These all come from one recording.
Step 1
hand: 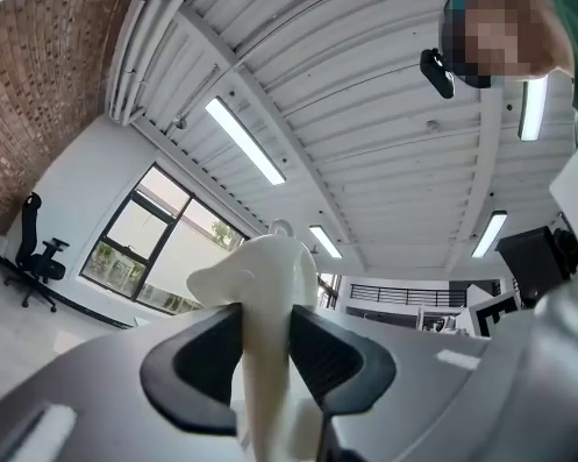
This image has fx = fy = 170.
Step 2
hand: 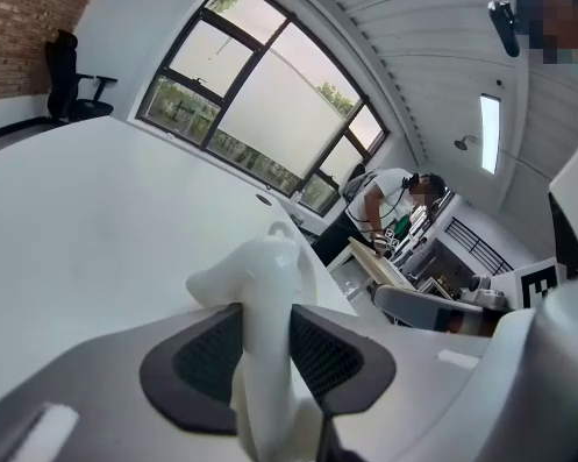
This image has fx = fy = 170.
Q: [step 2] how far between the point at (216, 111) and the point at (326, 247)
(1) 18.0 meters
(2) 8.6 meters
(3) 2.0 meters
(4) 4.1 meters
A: 3
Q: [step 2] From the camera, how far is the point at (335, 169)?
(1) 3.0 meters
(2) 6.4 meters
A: 1
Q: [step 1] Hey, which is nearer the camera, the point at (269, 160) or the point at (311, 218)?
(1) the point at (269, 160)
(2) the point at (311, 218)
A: 1
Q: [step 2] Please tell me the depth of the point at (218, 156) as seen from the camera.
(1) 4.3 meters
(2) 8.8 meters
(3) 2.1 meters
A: 3
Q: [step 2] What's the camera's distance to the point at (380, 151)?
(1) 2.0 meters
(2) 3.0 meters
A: 2
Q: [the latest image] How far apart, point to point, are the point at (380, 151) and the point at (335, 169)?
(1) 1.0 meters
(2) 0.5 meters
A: 1
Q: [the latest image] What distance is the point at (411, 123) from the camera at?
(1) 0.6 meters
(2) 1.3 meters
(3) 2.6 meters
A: 3
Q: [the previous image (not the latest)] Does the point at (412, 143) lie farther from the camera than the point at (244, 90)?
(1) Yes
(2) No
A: 1
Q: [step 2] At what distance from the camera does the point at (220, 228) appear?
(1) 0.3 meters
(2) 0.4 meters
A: 1
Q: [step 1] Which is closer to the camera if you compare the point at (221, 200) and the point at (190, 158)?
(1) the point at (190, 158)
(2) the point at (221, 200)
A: 1
